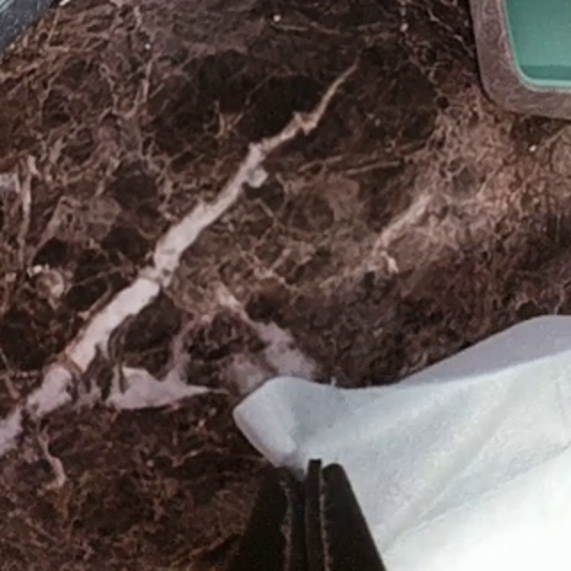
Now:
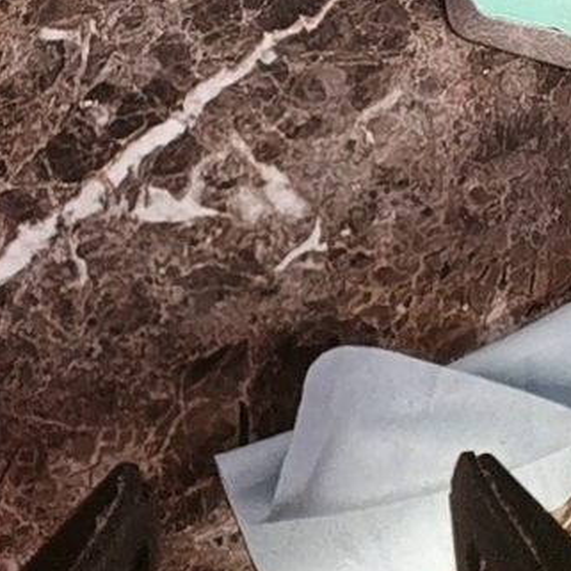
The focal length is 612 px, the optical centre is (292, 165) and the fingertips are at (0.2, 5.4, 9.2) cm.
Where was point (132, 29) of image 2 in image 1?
[81, 162]
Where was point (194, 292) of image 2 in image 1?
[190, 483]
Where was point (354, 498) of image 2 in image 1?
out of view
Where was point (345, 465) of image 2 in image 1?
out of view
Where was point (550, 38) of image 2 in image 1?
out of view
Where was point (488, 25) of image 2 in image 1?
[535, 98]
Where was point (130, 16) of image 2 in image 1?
[77, 145]
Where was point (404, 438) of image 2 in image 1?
out of view
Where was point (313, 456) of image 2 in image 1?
out of view
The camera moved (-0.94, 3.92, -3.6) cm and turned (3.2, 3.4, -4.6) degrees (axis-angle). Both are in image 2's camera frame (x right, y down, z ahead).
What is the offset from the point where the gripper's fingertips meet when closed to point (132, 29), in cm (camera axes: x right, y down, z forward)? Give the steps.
Match in image 1: (81, 162)
Lens distortion: small
Corrected for the turn = (81, 162) rotated by (-3.2, -3.4, 4.6) degrees = (39, 178)
Shift in y = 178 - 29 = 149 px
Pixels from centre = 178 - 165 = 13 px
Depth = (focal length * move down - pixels from centre * move ahead) / shift = (612 * 3.92 - 13 * (-3.6)) / 149 = (2399.04 - (-46.8)) / 149 = 2445.84 / 149 = 16.4 cm
Right of the camera ~ -4.5 cm
Down from the camera ~ -3.8 cm
Offset = (right, down, depth) - fingertips = (-4.5, -3.8, 16.4) - (0.2, 5.4, 9.2) = (-4.7, -9.2, 7.2) cm
If I closed now, would that point be between the fingertips? no
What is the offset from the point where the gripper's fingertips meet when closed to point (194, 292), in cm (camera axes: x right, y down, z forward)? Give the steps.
Match in image 1: (190, 483)
Lens distortion: too large to triangulate
Depth ~ 14.5 cm
Right of the camera = (x - centre x) * depth / focal length = (194 - 292) * 14.5 / 612 = -2.3 cm
Down from the camera = (y - centre y) * depth / focal length = (292 - 165) * 14.5 / 612 = 3.0 cm
Offset = (right, down, depth) - fingertips = (-2.3, 3.0, 14.5) - (0.2, 5.4, 9.2) = (-2.5, -2.4, 5.3) cm
If I closed now, would that point be between the fingertips? no
